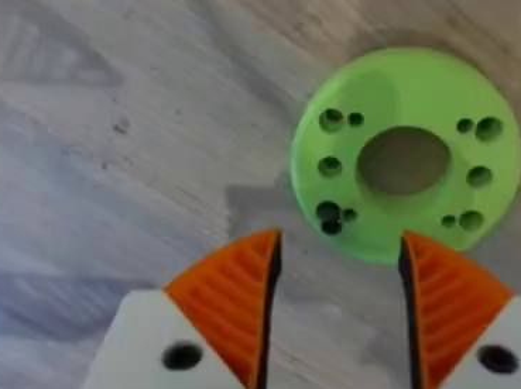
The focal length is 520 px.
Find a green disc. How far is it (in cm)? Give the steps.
Pixel: (405, 88)
Edges: (290, 174), (518, 132)
Apparent size = sqrt((518 - 290)**2 + (174 - 132)**2) = 232 px
Actual size ~ 8.6 cm
Depth = focal length * actual size / apparent size = 520 * 8.6 / 232 = 19.3 cm
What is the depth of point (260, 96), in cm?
20.9
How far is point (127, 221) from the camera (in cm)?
24.3
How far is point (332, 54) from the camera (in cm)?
19.9
